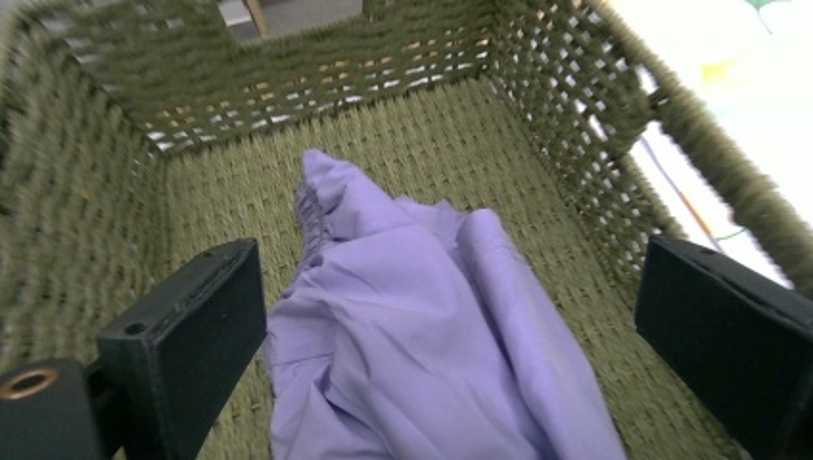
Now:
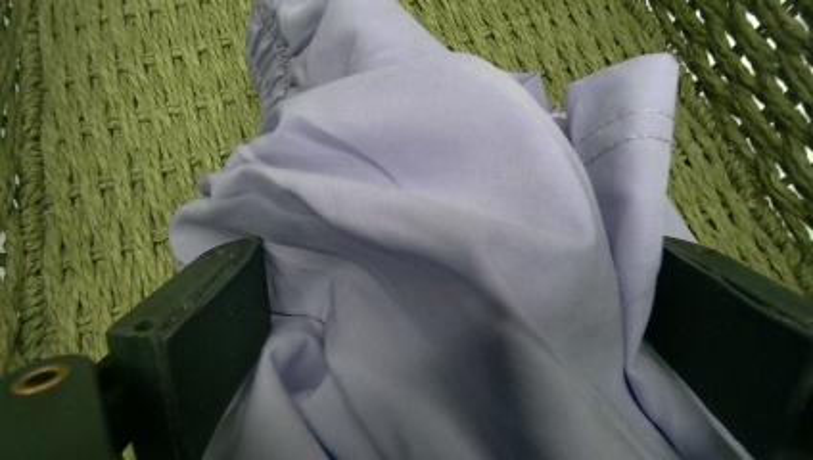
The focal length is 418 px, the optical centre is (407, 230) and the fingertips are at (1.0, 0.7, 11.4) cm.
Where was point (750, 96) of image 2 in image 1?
[599, 217]
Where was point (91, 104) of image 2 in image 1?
[199, 237]
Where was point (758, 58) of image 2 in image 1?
[599, 196]
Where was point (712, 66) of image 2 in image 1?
[580, 197]
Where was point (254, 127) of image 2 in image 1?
[298, 248]
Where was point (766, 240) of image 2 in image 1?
[622, 306]
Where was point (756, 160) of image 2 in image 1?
[610, 256]
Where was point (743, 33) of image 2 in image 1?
[588, 182]
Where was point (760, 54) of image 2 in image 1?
[598, 195]
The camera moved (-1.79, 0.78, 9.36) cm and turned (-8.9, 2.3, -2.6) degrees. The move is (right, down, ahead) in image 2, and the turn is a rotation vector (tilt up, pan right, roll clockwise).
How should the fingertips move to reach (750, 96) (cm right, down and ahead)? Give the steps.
Same point in image 1: (599, 217)
Lens distortion: small
With the camera's turn undone = (599, 217) rotated by (8.9, -2.3, 2.6) degrees = (584, 160)
Disparity in x = 584 - 750 = -166 px
Pixels from centre = 584 - 407 = 177 px
Depth = (focal length * move right - pixels from centre * move ahead) / disparity = (418 * (-1.79) - 177 * 9.36) / (-166) = (-748.22 - 1656.72) / (-166) = -2404.94 / (-166) = 14.5 cm
Right of the camera ≈ 12.1 cm
Down from the camera ≈ -4.7 cm
From the fingertips = (right, down, depth) - fingertips = (12.1, -4.7, 14.5) - (1.0, 0.7, 11.4) = (11.1, -5.4, 3.1) cm
If I closed now, would that point be between the fingertips? no
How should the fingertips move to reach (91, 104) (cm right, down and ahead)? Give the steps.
Same point in image 1: (199, 237)
Lens distortion: small
With the camera's turn undone = (199, 237) rotated by (8.9, -2.3, 2.6) degrees = (176, 161)
Disparity in x = 176 - 91 = 85 px
Pixels from centre = 176 - 407 = -231 px
Depth = (focal length * move right - pixels from centre * move ahead) / disparity = (418 * (-1.79) - (-231) * 9.36) / 85 = (-748.22 - (-2162.16)) / 85 = 1413.94 / 85 = 16.6 cm
Right of the camera ≈ -12.7 cm
Down from the camera ≈ -5.1 cm
From the fingertips = (right, down, depth) - fingertips = (-12.7, -5.1, 16.6) - (1.0, 0.7, 11.4) = (-13.7, -5.8, 5.2) cm
If I closed now, would that point be between the fingertips? no
